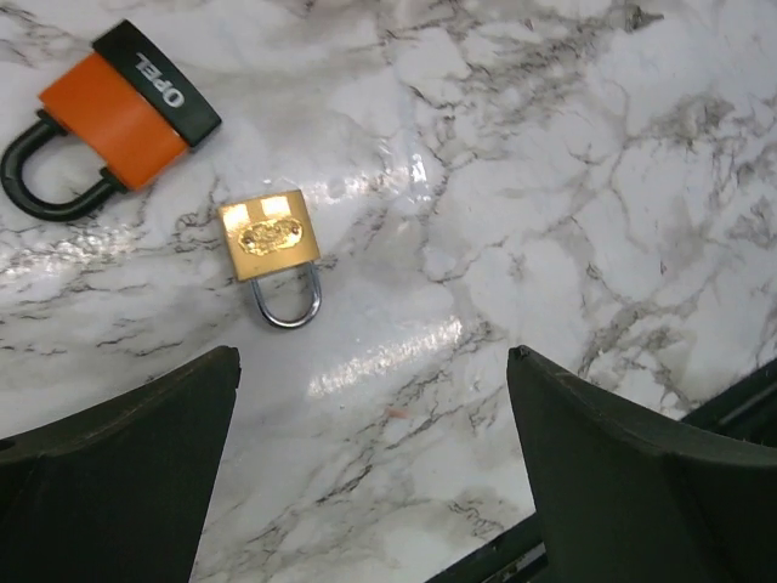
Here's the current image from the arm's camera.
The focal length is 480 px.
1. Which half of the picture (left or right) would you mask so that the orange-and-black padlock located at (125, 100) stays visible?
right
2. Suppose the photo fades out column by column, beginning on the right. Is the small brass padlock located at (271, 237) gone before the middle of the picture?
no
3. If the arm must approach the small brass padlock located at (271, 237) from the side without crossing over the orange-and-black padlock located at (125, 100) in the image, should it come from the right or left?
right
